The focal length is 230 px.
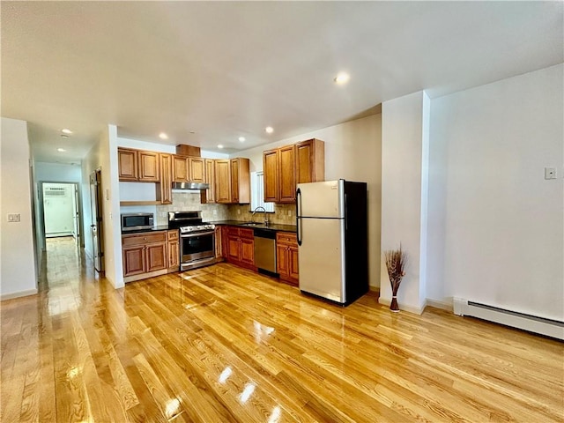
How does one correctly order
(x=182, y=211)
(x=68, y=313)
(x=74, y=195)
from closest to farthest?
(x=68, y=313)
(x=182, y=211)
(x=74, y=195)

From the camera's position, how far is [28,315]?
299cm

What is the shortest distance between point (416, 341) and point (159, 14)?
11.3 ft

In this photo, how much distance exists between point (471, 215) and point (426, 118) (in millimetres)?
1295

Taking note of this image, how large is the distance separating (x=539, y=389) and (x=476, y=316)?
105cm

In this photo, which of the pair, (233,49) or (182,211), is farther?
(182,211)

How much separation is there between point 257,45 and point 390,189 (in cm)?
225

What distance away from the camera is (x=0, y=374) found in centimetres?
194

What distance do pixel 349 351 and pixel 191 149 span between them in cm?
493

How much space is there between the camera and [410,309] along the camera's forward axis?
2.91m

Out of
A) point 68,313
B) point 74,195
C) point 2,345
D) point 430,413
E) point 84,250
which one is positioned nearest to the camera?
point 430,413

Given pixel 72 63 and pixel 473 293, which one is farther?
pixel 473 293

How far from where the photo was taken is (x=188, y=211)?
215 inches

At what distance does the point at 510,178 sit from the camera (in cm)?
254

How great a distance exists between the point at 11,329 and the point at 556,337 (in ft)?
18.9

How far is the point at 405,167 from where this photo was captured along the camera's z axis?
115 inches

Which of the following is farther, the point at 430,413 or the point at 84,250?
the point at 84,250

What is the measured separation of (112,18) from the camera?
62.3 inches

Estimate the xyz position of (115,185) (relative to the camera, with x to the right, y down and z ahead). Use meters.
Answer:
(-2.77, -0.43, 3.88)

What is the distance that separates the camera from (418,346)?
2.22 meters

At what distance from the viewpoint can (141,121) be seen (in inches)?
142

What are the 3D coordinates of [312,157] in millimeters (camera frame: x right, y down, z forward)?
(516, -919, 3961)

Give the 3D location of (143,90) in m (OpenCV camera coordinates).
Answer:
(-1.55, -1.36, 2.61)
